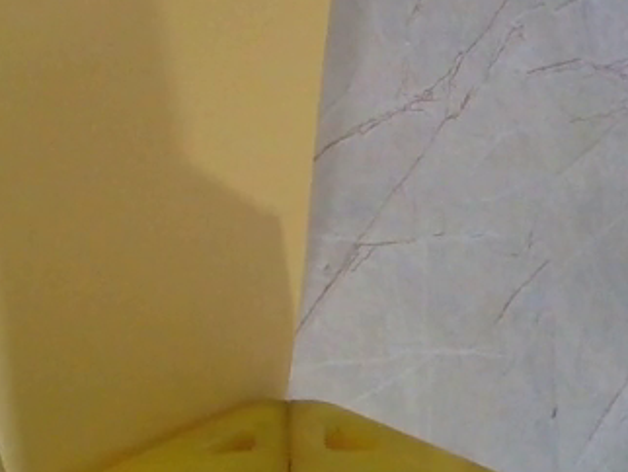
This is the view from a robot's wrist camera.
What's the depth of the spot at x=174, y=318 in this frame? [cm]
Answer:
8.9 centimeters
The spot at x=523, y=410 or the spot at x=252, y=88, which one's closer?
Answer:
the spot at x=252, y=88
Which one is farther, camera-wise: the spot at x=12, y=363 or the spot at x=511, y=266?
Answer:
the spot at x=511, y=266
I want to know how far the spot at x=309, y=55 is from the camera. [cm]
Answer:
10.0 centimeters
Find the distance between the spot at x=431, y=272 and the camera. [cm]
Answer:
11.9 centimeters
